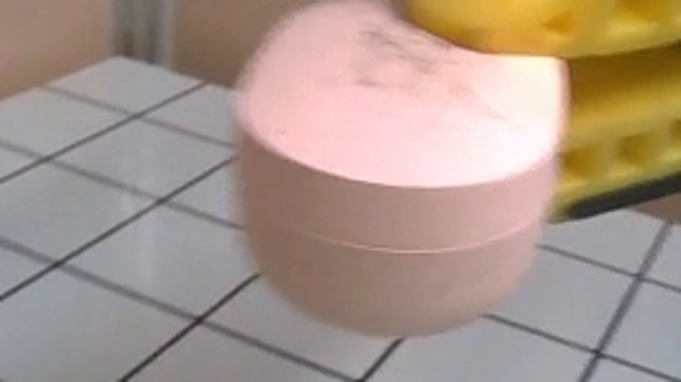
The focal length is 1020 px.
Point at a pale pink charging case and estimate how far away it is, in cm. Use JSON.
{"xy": [395, 148], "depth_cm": 11.4}
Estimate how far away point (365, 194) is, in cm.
11.1
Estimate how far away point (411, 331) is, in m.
0.124
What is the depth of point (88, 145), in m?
0.737
